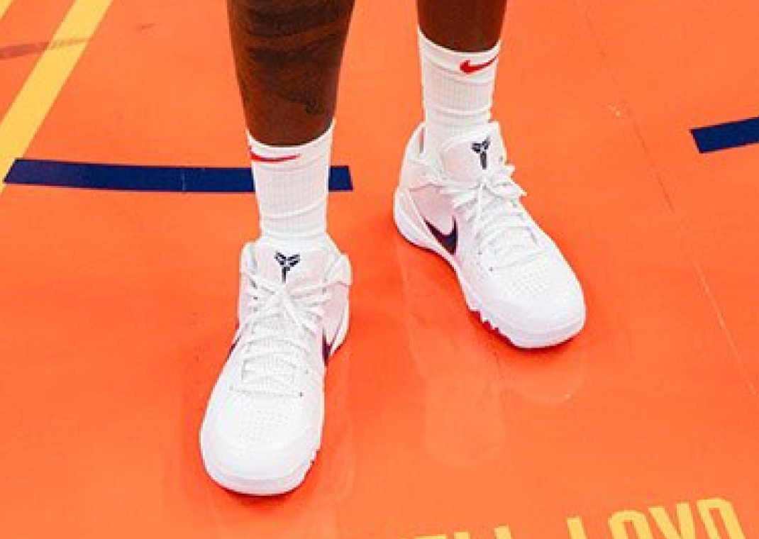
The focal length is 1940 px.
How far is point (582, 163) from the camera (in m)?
2.269
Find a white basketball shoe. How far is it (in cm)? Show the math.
Location: (275, 369)
Endpoints: (246, 492), (305, 250)
Span in the image = √((305 − 246)² + (492 − 250)²) = 249 px
True span ≈ 24.5 cm
Distance from the camera = focal length × true span / span in the image = 1940 × 24.5 / 249 = 190.9 cm
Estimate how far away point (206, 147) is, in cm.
229.1
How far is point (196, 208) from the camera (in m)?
2.201
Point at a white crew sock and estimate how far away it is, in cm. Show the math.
Location: (455, 92)
Endpoints: (437, 160), (463, 52)
Span in the image = √((463 − 437)² + (160 − 52)²) = 111 px
True span ≈ 11.3 cm
Distance from the camera = focal length × true span / span in the image = 1940 × 11.3 / 111 = 197.5 cm
